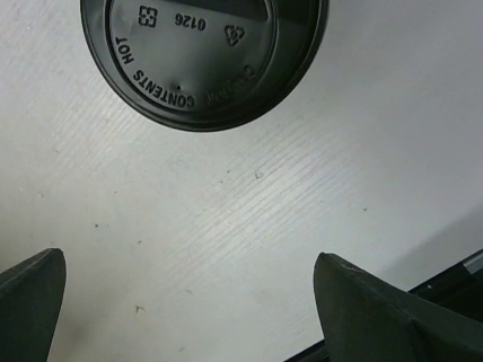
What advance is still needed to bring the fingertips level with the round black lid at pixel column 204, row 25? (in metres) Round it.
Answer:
0.06m from the fingertips.
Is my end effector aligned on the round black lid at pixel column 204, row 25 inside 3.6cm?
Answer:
No
